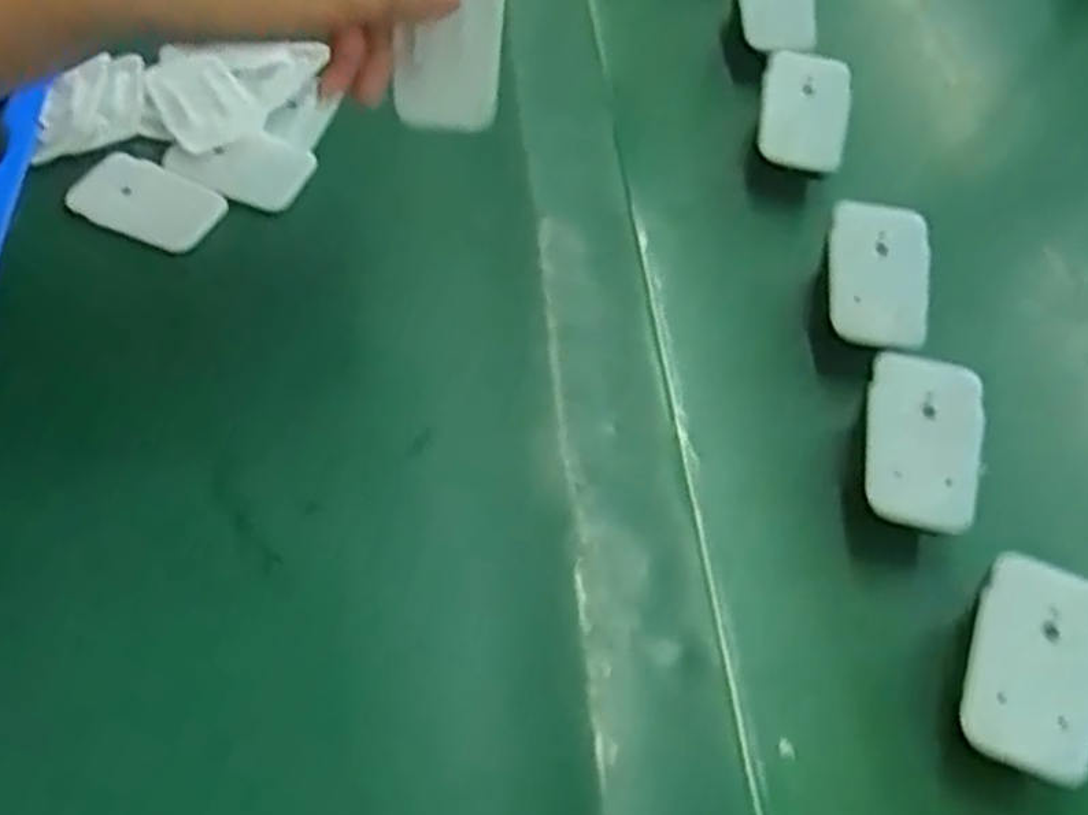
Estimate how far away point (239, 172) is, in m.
0.504
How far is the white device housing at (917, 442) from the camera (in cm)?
40.1
